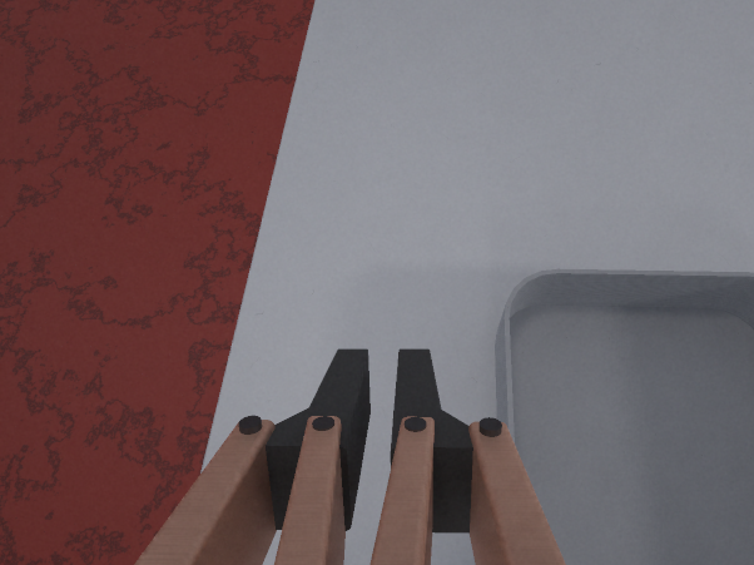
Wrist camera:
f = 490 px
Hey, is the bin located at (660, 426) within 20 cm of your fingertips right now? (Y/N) N
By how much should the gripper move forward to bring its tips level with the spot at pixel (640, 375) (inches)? Approx. 9.0 in.
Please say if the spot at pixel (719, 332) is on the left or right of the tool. Pretty sure it's right.
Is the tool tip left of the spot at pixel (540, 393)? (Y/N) Y
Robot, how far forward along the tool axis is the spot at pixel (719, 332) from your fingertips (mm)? The spot at pixel (719, 332) is 251 mm ahead.
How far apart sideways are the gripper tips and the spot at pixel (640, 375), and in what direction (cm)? My estimate is 18.8 cm right.
